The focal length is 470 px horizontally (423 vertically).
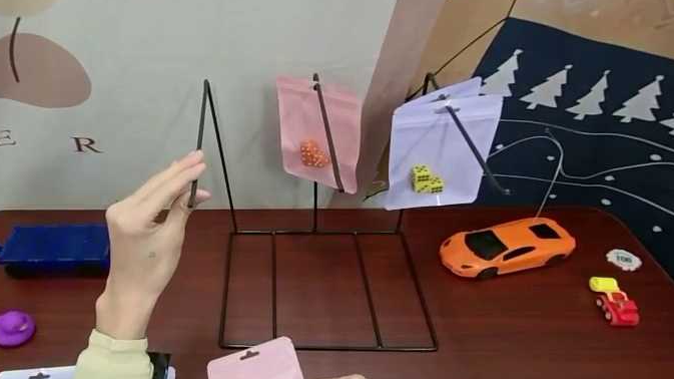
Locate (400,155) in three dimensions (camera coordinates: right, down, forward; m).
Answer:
(0.064, -0.039, 0.519)

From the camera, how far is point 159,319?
55.8cm

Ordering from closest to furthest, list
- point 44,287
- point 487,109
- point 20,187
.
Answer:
point 487,109
point 44,287
point 20,187

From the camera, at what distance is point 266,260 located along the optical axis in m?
0.66

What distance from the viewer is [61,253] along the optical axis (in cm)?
57.5

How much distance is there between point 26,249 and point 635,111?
0.82 metres

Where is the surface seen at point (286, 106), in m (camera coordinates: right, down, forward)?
(-0.057, -0.104, 0.535)

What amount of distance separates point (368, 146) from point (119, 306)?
0.42 meters

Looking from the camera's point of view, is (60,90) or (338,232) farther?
(338,232)

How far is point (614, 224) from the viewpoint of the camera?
773 millimetres

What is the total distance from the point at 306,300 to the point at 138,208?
0.33m

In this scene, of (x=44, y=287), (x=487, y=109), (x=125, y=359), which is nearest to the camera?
(x=125, y=359)

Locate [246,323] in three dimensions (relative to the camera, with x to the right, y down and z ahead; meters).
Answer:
(-0.111, 0.185, 0.572)

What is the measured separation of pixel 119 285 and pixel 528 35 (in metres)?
0.54

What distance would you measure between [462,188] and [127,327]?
0.39 m

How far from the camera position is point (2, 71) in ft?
1.68

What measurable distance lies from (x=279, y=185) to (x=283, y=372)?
0.31m

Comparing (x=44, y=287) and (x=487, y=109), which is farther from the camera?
(x=44, y=287)

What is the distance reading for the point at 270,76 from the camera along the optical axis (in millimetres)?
567

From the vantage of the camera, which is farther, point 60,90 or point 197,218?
point 197,218

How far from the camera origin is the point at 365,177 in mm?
726

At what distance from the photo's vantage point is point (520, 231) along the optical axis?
693 mm

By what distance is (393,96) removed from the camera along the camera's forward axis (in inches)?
24.35
